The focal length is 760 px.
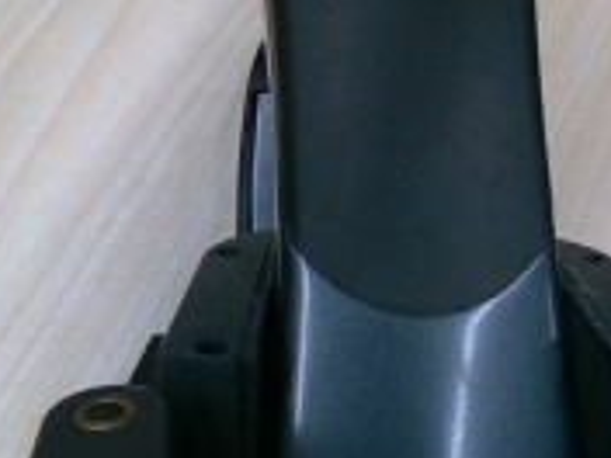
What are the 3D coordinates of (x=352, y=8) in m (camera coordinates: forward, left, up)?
(0.095, -0.006, 0.027)

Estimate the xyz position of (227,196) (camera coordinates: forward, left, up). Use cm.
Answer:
(18.5, 1.8, 0.8)

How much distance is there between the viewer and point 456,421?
0.08 meters

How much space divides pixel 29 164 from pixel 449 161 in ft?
0.42

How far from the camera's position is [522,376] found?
0.09 m

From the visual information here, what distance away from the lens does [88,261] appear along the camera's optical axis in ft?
0.58

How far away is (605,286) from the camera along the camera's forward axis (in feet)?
0.30

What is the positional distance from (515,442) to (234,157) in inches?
4.80

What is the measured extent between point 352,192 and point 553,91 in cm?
12.5

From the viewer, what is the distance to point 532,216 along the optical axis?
91 mm

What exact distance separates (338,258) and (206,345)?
0.064ft

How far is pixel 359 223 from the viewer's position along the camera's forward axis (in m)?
0.09

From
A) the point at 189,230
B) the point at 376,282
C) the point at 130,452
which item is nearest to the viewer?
the point at 130,452

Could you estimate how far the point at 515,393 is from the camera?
0.08m

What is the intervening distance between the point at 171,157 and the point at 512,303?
0.12m

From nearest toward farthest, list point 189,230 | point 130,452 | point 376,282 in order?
point 130,452
point 376,282
point 189,230

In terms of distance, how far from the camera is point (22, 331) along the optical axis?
0.17 metres

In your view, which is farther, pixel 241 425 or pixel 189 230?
pixel 189 230

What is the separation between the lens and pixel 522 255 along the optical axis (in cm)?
8.9

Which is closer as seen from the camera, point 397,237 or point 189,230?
point 397,237

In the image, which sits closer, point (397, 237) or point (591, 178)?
point (397, 237)

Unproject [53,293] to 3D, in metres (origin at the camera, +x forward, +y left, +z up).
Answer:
(0.175, 0.057, -0.015)
